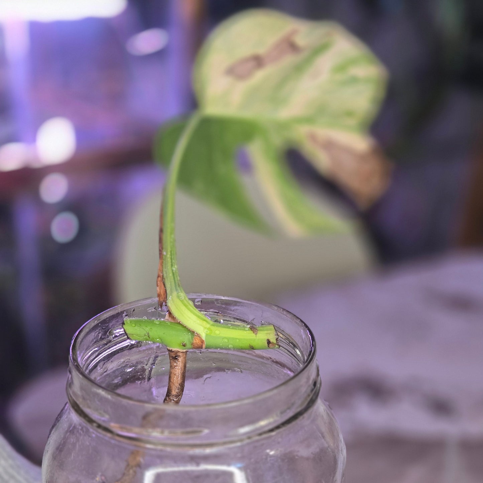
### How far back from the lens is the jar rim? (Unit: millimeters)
204 millimetres.

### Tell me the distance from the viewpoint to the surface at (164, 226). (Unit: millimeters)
243 millimetres.

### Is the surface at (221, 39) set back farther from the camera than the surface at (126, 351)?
Yes.

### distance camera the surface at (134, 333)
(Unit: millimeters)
228 millimetres.

